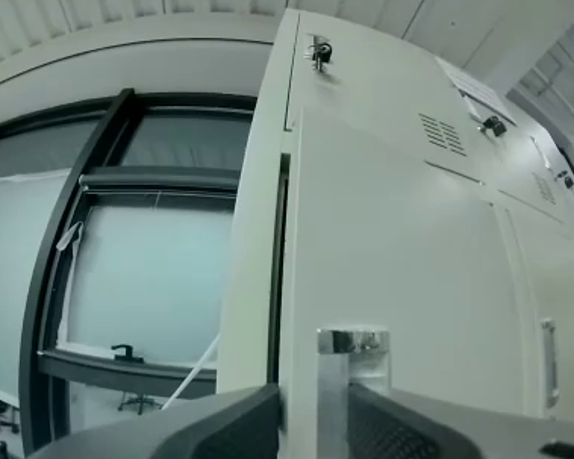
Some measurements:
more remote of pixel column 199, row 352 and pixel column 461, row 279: Pixel column 199, row 352.
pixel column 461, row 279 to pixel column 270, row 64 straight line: 347 millimetres.
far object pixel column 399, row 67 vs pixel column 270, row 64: Pixel column 399, row 67.
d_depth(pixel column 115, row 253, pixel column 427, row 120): 653 millimetres.
